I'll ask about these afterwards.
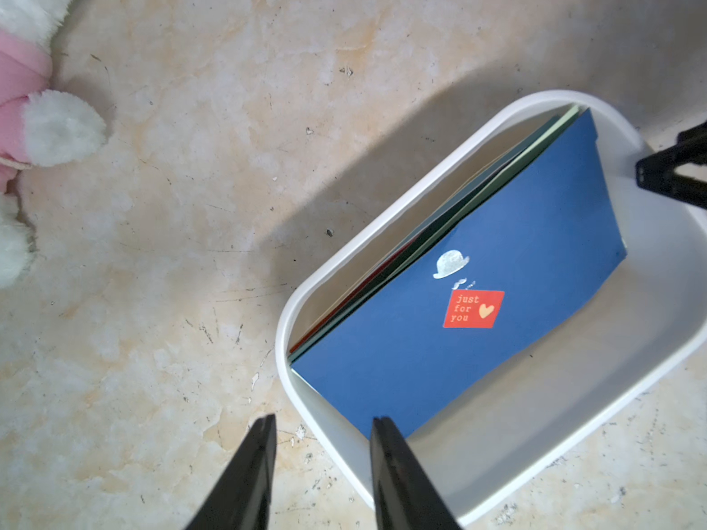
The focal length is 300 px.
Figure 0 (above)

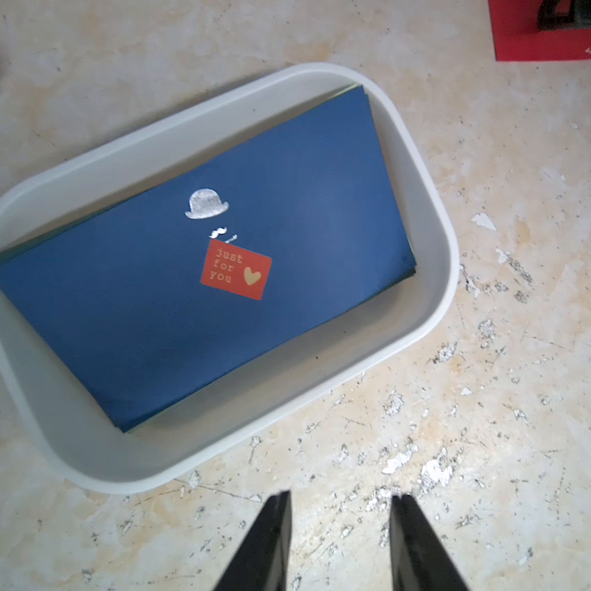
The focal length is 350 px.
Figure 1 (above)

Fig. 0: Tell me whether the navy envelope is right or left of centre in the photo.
Right
